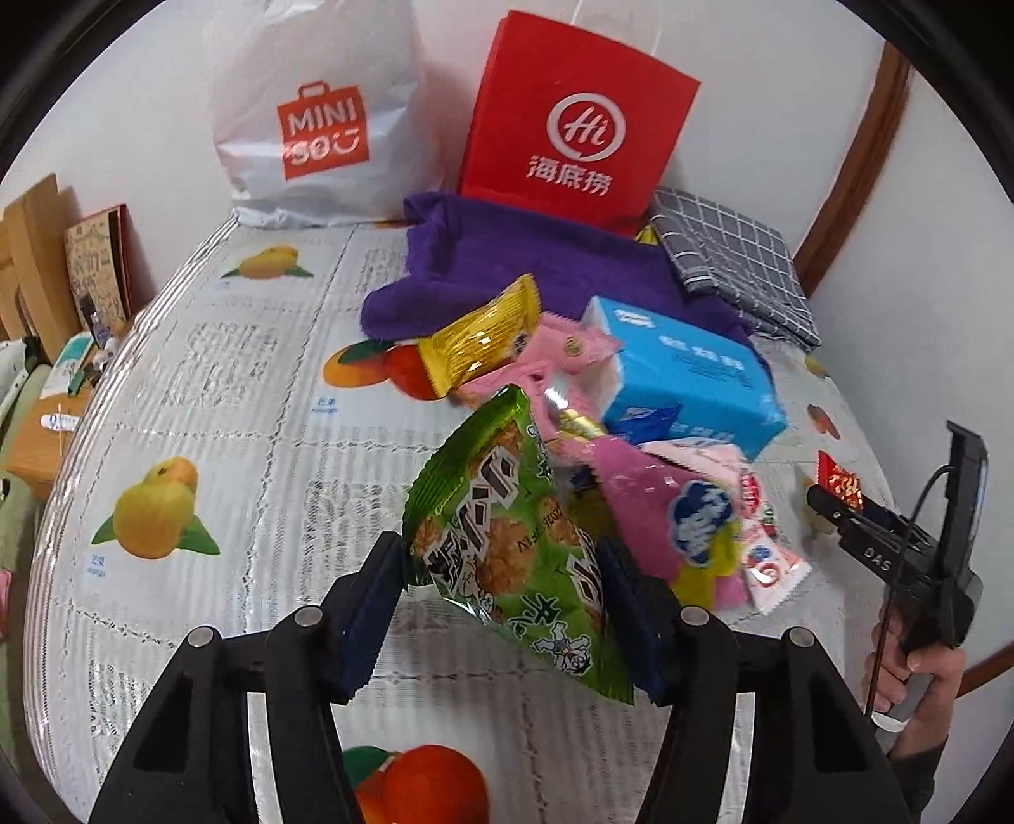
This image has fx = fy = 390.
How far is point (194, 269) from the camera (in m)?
0.261
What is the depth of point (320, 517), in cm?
17.3
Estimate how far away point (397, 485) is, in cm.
19.5
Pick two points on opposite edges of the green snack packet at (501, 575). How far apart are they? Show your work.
Actual size ~ 4.0 cm
Opposite edges: (446, 600), (586, 537)
Apparent size = sqrt((586 - 446)**2 + (600 - 537)**2) = 154 px
